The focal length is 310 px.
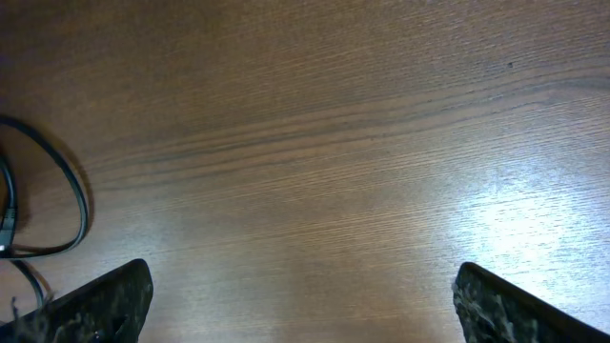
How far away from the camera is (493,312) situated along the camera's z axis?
0.077 m

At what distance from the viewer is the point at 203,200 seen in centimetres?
28.2

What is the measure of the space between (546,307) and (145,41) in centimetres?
28.0

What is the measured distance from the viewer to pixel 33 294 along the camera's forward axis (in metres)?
0.348

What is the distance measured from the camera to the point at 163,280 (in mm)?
319

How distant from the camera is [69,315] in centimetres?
6.3

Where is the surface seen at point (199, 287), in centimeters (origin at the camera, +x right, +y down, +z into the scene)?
(-10.5, 12.0, 31.6)

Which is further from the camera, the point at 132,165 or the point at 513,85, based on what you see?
the point at 132,165

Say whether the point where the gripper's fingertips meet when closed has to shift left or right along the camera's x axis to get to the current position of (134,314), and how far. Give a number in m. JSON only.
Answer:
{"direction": "left", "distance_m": 0.047}

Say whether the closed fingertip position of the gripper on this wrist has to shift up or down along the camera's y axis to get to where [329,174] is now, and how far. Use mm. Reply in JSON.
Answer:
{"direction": "up", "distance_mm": 31}

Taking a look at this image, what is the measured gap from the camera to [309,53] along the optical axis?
22.9 centimetres

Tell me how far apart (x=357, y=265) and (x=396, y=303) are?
5.6 centimetres

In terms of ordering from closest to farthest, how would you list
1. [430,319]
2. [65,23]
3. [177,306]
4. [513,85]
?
[513,85] → [65,23] → [430,319] → [177,306]

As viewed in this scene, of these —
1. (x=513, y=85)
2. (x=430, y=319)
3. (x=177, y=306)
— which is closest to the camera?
(x=513, y=85)

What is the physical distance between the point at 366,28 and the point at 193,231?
231 mm

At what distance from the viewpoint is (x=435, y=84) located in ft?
0.742

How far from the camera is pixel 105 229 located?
30.5 centimetres

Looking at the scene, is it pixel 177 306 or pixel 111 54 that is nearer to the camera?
pixel 111 54

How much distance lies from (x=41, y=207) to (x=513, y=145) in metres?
0.431

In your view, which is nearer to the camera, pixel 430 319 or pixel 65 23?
pixel 65 23

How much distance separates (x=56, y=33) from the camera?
0.809ft

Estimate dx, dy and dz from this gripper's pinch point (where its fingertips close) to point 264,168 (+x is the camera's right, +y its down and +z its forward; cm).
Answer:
(-3.2, -3.7, 16.9)

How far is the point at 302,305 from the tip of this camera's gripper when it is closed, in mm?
236

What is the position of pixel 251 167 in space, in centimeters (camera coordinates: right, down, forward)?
(-4.4, -0.3, 26.5)

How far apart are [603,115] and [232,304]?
0.353 meters

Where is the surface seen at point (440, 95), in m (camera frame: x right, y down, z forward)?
(0.103, -0.055, 0.228)

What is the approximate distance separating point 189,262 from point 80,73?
19.4 cm
